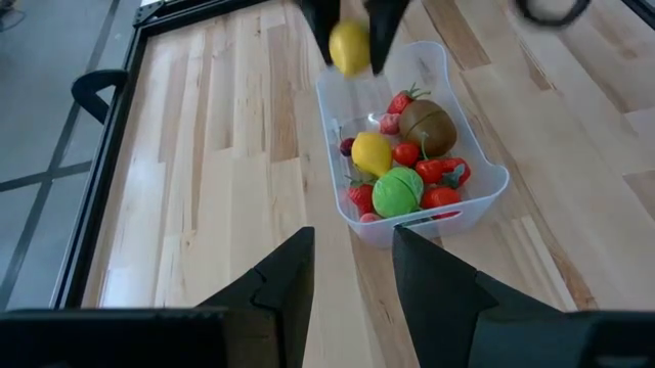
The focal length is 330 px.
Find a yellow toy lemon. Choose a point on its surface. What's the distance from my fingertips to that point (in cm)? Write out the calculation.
Where the fingertips would meet: pixel (360, 245), depth ≈ 11.0 cm
Yellow toy lemon: pixel (349, 36), depth ≈ 23.1 cm
Ahead = object depth − fingertip depth = 23.1 − 11.0 = 12.1 cm
Right of the fingertips ≈ 0.3 cm
Down from the fingertips ≈ -12.5 cm
Straight-line distance = √(ahead² + right² + down²) = √(12.1² + 0.3² + (-12.5)²) = 17.4 cm
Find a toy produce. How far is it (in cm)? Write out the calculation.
Pixel: (399, 185)
Edge pixels: (374, 192), (422, 192)
Size in the image = 422 − 374 = 48 px
True size ≈ 4.4 cm
Distance from the camera = focal length × true size / size in the image = 330 × 4.4 / 48 = 30.3 cm
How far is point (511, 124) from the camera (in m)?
0.366
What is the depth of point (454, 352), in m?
0.067
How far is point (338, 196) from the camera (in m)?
0.352
